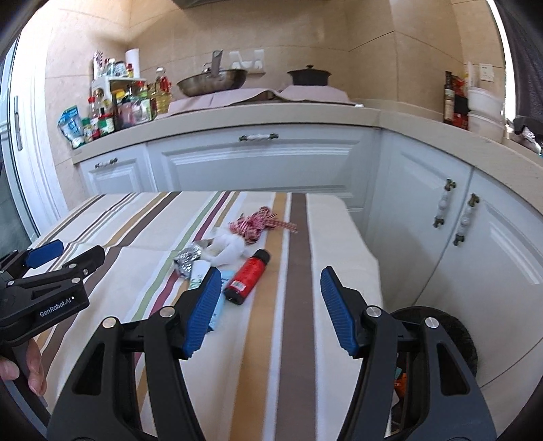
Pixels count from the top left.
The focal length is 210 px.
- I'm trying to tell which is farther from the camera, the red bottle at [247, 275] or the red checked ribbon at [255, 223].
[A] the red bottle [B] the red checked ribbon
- [B]
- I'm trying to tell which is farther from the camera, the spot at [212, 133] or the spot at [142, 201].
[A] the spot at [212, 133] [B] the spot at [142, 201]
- [A]
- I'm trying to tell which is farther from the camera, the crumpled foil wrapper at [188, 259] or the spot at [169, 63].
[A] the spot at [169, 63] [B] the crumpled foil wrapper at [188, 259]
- [A]
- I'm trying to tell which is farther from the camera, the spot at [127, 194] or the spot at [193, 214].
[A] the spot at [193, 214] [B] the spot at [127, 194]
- [B]
